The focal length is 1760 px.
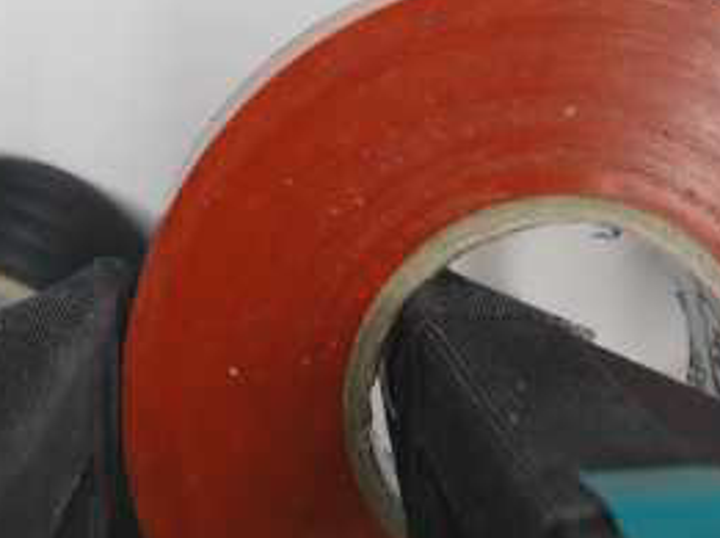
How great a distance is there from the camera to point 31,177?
240mm

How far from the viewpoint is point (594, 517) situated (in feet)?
0.29

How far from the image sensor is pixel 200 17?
25.7 centimetres

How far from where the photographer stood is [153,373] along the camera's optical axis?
134mm

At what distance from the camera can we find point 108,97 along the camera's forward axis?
0.847ft

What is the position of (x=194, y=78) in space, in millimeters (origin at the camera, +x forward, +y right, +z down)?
(256, -24, -28)

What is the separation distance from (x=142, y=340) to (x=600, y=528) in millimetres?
55

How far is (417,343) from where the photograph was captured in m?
0.13

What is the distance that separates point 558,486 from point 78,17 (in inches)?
7.18

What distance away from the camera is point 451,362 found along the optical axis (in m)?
0.12

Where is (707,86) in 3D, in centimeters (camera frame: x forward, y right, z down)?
(13.3, 2.6, -1.3)

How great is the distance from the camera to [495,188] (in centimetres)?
13.3

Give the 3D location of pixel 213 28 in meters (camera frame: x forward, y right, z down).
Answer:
(0.257, -0.021, -0.035)

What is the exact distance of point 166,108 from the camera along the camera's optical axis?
0.26 meters

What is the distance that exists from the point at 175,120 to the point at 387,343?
4.95 inches
